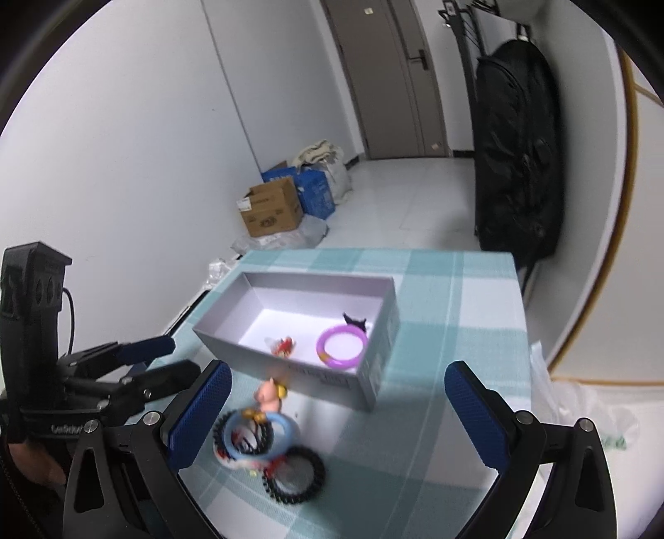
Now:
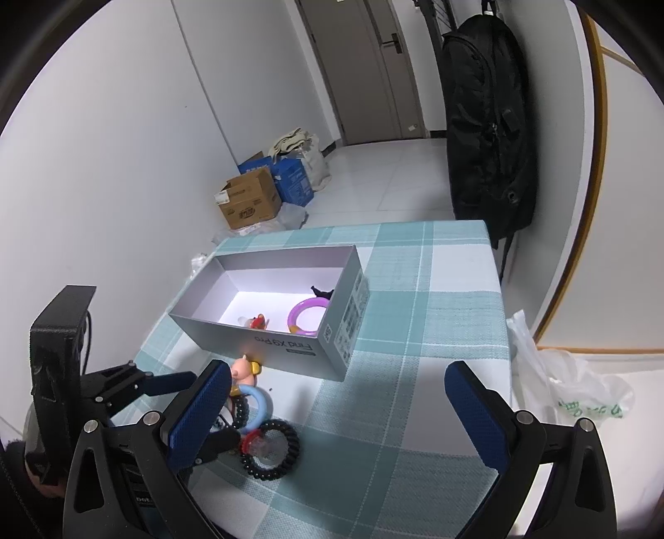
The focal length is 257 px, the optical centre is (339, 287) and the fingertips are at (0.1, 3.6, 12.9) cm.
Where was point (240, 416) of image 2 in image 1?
[265, 440]
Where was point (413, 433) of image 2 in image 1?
[437, 466]
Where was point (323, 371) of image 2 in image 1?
[353, 401]
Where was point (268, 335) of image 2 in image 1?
[304, 366]
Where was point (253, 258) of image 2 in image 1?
[283, 279]
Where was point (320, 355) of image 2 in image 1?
[355, 389]
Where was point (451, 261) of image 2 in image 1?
[482, 296]
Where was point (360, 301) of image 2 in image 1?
[392, 333]
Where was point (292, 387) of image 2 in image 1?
[319, 414]
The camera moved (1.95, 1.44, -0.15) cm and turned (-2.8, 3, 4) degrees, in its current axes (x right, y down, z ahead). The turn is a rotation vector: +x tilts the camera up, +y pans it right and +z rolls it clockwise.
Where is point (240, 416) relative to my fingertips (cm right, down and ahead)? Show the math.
In image 1: (265, 440)
Lens distortion: too large to triangulate
Depth ≈ 18.3 cm
Right of the camera ≈ -8.3 cm
Down from the camera ≈ 10.7 cm
From the fingertips = (right, down, depth) - fingertips = (-8.3, 10.7, 18.3) - (0.1, 3.6, 12.9) = (-8.4, 7.1, 5.4) cm
Would the fingertips close on that exact spot? no
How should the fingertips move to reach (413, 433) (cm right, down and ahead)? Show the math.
In image 1: (437, 466)
Lens distortion: too large to triangulate
Depth ≈ 14.8 cm
Right of the camera ≈ 4.9 cm
Down from the camera ≈ 9.9 cm
From the fingertips = (right, down, depth) - fingertips = (4.9, 9.9, 14.8) - (0.1, 3.6, 12.9) = (4.8, 6.3, 1.9) cm
Would the fingertips close on that exact spot? no
